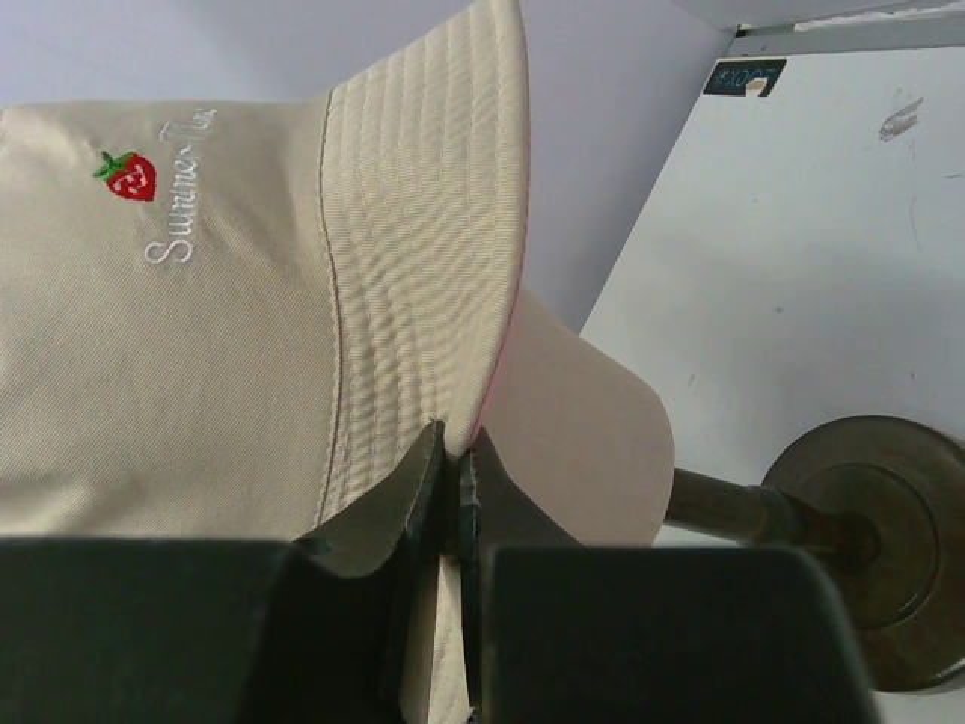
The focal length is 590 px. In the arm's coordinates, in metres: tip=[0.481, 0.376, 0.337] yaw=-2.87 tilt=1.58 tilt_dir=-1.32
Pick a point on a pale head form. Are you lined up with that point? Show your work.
Pale head form: pixel (581, 438)
Going straight down, the gripper lands at: (457, 436)
Offset right in the picture ≈ -0.018 m (measured in the arm's xy plane; from this camera angle, the point appears right of the landing spot)
Offset up in the picture ≈ 0.028 m
Picture right, in the arm's axes = (cos(yaw), sin(yaw)) = (cos(-2.87), sin(-2.87)) = (-0.963, -0.268)
Picture up, in the arm's axes = (-sin(yaw), cos(yaw)) = (0.268, -0.963)
Move = offset right * picture right + offset up * picture up = -0.018 * (-0.963, -0.268) + 0.028 * (0.268, -0.963) = (0.025, -0.022) m
Target = tip + move = (0.481, 0.376) + (0.025, -0.022) = (0.506, 0.354) m
Length of the move = sqrt(0.025^2 + (-0.022)^2) = 0.033 m
Lined up (within 0.02 m)? 0.033 >= 0.02, so no
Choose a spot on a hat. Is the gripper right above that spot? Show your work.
Hat: pixel (181, 362)
Going straight down, the gripper lands at: (457, 436)
Offset right in the picture ≈ -0.022 m
Offset up in the picture ≈ 0.013 m
Picture right, in the arm's axes = (cos(yaw), sin(yaw)) = (cos(-2.87), sin(-2.87)) = (-0.963, -0.268)
Picture up, in the arm's axes = (-sin(yaw), cos(yaw)) = (0.268, -0.963)
Move = offset right * picture right + offset up * picture up = -0.022 * (-0.963, -0.268) + 0.013 * (0.268, -0.963) = (0.025, -0.007) m
Target = tip + move = (0.481, 0.376) + (0.025, -0.007) = (0.506, 0.369) m
Length of the move = sqrt(0.025^2 + (-0.007)^2) = 0.026 m
Lined up (within 0.02 m)? 0.026 >= 0.02, so no
